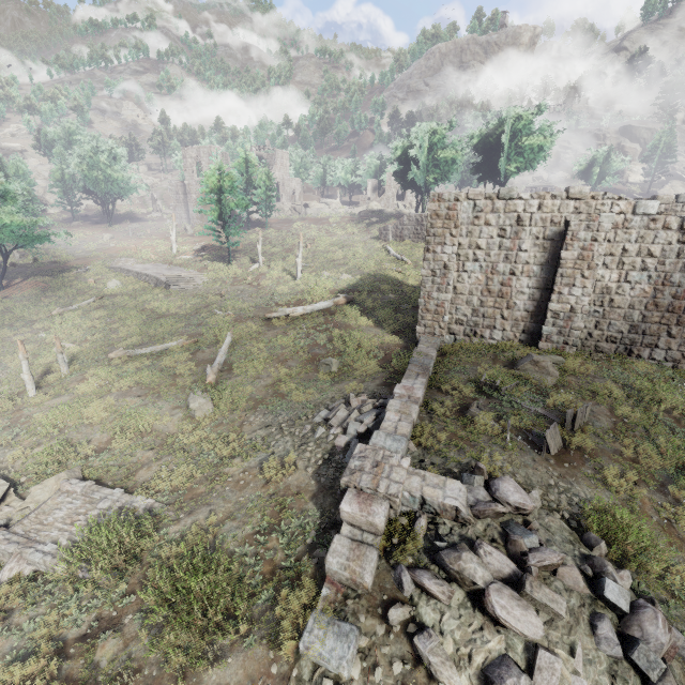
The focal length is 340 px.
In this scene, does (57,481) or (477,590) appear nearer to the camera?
(477,590)

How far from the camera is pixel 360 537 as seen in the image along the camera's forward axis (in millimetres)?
6727

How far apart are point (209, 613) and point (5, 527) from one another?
6743mm

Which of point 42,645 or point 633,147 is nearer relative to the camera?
point 42,645

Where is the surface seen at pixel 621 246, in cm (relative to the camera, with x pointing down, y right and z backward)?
(-345, 1005, -1234)

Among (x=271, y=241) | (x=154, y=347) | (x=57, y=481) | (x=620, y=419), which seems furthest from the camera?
(x=271, y=241)

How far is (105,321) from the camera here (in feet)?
75.4

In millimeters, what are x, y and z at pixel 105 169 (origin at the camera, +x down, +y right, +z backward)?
(-28136, -38589, -55750)

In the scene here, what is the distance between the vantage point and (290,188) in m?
74.8

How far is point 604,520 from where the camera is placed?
7152mm

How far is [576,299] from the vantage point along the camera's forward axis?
13062 millimetres

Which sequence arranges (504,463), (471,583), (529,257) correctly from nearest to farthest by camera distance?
1. (471,583)
2. (504,463)
3. (529,257)

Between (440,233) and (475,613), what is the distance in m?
12.4

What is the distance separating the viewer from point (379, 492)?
23.0 ft

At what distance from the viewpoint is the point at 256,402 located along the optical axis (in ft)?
43.0

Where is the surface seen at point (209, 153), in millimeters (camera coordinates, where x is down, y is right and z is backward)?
(-27888, -19672, -50562)

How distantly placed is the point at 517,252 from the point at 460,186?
64.5m

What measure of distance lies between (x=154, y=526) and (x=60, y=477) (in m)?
3.81

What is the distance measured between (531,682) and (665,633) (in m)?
2.40

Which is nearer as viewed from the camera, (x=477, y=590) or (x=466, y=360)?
(x=477, y=590)

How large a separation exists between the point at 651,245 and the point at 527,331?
4880 millimetres

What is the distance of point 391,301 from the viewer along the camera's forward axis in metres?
21.1

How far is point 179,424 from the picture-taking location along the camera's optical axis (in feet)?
39.7
